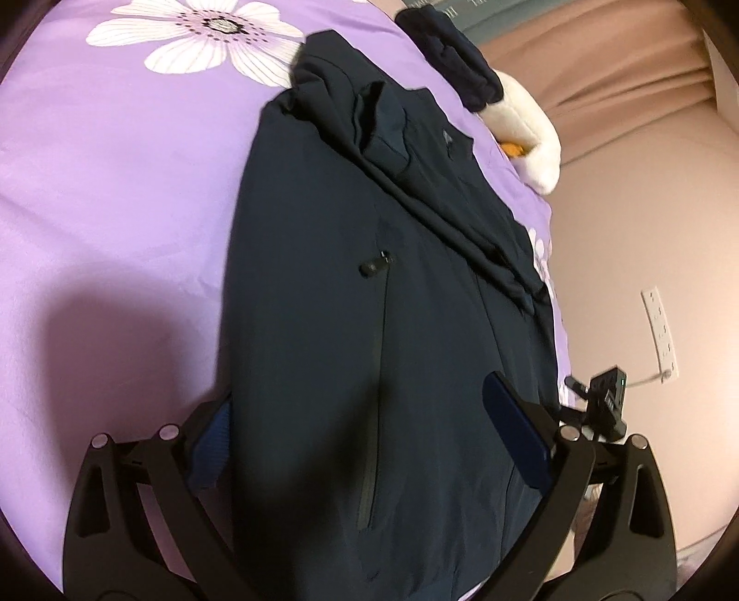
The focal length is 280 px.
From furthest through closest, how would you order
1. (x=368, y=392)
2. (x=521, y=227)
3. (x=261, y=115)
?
1. (x=521, y=227)
2. (x=261, y=115)
3. (x=368, y=392)

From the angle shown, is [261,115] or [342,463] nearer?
[342,463]

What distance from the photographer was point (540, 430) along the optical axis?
71 mm

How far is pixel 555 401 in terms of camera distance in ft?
1.290

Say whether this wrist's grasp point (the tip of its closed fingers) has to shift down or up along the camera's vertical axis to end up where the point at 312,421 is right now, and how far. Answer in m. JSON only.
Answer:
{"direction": "down", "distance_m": 0.020}

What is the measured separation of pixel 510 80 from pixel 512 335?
2.483 ft

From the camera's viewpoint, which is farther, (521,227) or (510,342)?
(521,227)

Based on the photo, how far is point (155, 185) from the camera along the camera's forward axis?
99mm

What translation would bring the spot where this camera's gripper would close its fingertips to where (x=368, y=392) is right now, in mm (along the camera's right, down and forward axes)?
(0, 16, 10)

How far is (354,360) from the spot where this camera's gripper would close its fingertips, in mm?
13

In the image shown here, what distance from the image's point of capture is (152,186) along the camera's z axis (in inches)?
3.82

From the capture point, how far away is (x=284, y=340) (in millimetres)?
116

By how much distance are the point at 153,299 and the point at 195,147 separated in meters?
0.090

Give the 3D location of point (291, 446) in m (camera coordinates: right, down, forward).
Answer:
(-0.032, 0.062, 0.100)

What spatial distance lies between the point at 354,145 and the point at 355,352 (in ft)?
0.507

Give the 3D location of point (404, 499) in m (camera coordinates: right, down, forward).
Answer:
(0.020, 0.117, 0.129)

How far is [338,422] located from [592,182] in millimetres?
1613

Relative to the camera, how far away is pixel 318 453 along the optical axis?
0.108m

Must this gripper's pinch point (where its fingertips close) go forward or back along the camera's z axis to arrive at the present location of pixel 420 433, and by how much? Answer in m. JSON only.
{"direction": "forward", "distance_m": 0.025}

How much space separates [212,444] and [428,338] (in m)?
0.152

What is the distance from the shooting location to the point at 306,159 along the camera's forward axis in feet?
0.550

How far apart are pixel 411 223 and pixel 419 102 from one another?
0.293 metres

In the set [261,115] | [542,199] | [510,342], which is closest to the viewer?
[261,115]

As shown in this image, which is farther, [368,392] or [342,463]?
[368,392]

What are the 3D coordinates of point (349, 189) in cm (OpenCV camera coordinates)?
(-1.4, -7.3, 18.8)

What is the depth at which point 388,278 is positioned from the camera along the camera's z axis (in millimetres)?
183

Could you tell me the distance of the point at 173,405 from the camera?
80 mm
